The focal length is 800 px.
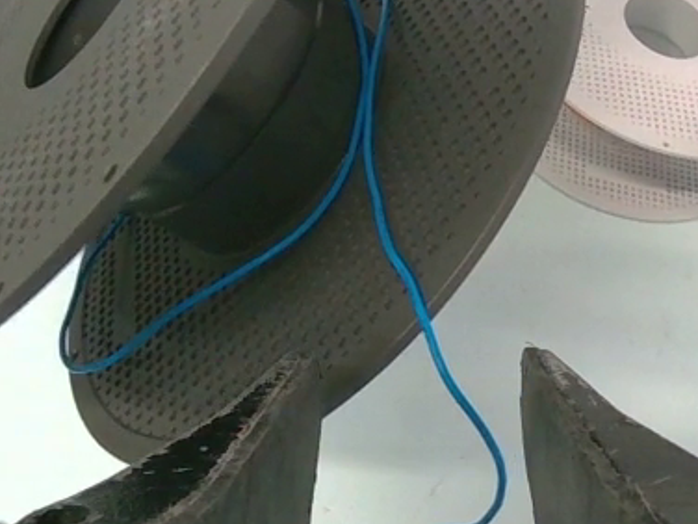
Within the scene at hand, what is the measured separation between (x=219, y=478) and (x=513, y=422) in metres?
0.333

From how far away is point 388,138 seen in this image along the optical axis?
0.619 feet

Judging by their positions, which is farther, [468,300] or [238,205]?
[468,300]

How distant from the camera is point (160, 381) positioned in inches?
8.11

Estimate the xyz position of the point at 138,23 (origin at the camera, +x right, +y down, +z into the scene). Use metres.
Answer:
(-0.039, -0.044, 0.153)

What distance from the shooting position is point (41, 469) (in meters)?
0.370

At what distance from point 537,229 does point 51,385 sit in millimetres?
271

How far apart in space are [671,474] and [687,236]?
0.420 metres

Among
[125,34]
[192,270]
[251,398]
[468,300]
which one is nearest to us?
[251,398]

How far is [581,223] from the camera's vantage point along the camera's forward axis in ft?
1.523

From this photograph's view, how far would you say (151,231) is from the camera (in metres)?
0.246

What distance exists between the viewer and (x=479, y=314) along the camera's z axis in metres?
0.428

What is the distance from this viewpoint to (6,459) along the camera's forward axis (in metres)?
0.371

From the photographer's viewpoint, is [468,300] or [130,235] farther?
[468,300]

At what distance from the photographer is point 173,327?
0.214 meters

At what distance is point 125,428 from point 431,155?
0.343 feet

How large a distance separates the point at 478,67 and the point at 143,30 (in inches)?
2.85

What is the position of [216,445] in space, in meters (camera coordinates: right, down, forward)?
(-0.016, 0.022, 0.099)

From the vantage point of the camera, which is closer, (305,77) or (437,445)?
(305,77)

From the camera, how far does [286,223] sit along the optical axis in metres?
0.202

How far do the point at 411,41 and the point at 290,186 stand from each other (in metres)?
0.048

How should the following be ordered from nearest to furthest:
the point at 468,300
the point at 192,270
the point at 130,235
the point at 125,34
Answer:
the point at 125,34 → the point at 192,270 → the point at 130,235 → the point at 468,300

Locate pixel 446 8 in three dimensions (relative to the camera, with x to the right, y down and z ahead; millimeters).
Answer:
(25, -63, 199)
